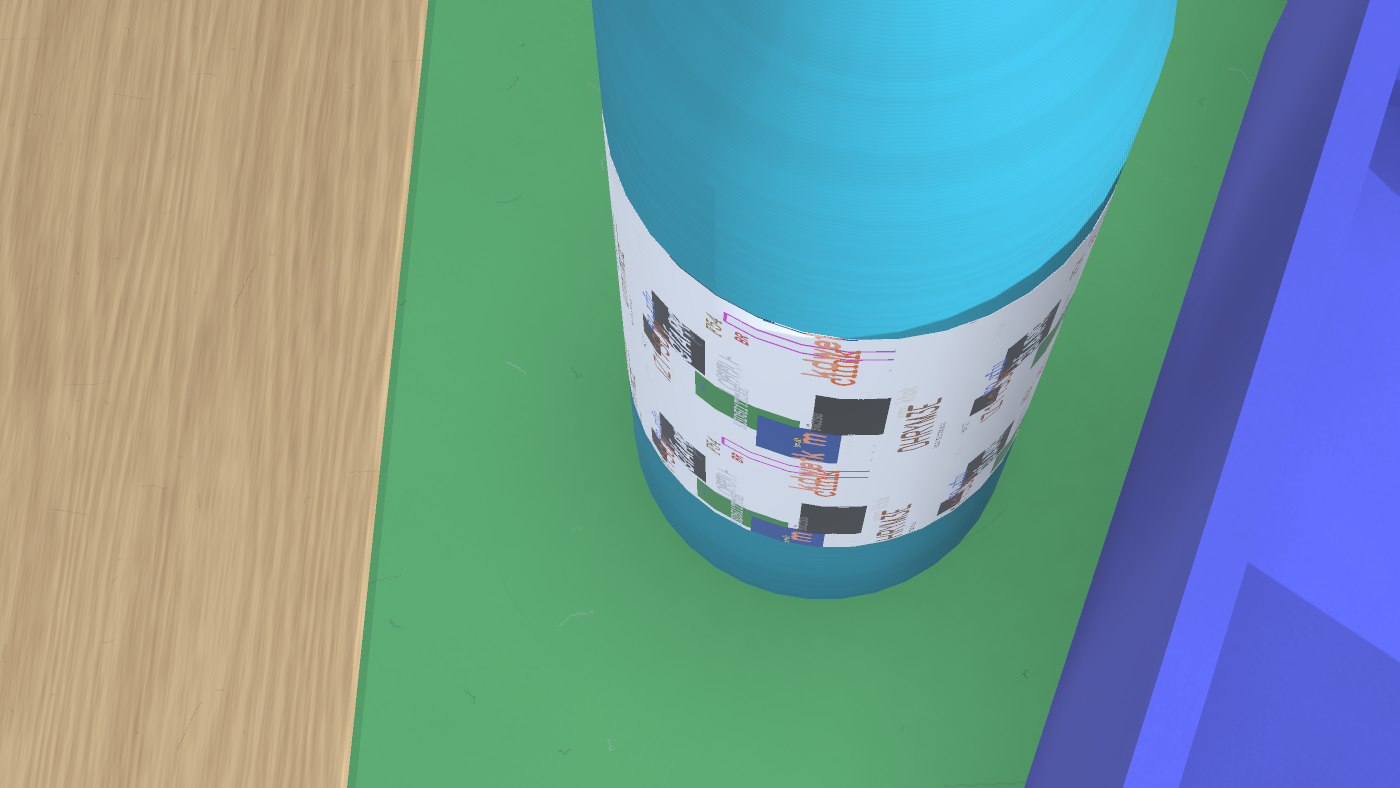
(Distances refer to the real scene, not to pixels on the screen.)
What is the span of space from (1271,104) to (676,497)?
0.434ft

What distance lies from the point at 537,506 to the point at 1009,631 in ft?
0.319

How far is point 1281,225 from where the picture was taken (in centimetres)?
33.8

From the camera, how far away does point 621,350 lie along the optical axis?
0.489 metres

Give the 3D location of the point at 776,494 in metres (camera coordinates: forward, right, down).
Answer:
(0.408, 0.013, 0.017)

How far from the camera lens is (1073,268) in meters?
0.344

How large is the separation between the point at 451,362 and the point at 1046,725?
0.140 meters

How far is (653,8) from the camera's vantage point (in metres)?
0.291

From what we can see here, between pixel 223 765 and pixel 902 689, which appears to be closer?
pixel 902 689

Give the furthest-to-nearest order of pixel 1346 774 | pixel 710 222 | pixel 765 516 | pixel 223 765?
1. pixel 223 765
2. pixel 1346 774
3. pixel 765 516
4. pixel 710 222

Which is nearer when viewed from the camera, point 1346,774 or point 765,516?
point 765,516

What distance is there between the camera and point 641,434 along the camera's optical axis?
0.452m

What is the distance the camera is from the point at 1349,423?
1.575 ft

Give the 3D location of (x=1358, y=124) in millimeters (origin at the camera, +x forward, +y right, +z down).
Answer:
(318, 88, -36)

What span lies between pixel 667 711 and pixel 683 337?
4.98 inches

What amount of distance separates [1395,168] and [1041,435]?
0.096 meters

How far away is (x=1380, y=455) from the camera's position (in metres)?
0.478

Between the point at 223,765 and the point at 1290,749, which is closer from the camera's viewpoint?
the point at 1290,749

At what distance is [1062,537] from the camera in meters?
0.476

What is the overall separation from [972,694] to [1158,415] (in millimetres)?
66

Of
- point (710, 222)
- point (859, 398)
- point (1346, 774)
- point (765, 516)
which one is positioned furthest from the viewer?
point (1346, 774)

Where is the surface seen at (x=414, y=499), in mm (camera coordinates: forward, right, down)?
(479, -57, 21)

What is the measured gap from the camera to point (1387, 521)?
474 mm
